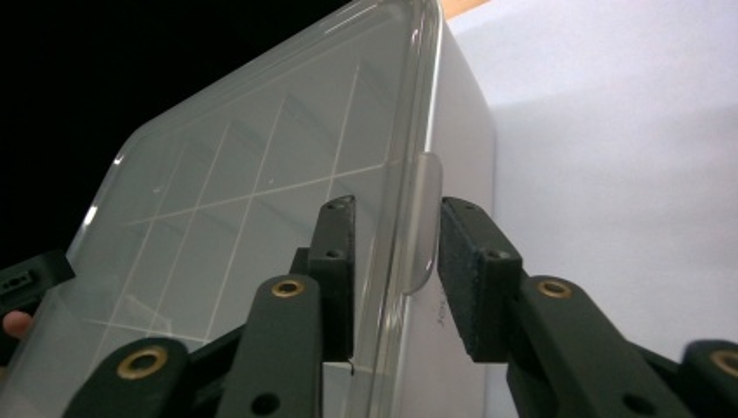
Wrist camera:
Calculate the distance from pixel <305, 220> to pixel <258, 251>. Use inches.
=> 1.3 in
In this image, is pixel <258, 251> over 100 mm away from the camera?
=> yes
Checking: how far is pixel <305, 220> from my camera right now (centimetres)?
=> 17.5 cm
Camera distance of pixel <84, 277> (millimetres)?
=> 285 mm
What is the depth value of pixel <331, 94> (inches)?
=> 7.6 in
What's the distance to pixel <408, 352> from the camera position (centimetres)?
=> 8.9 cm
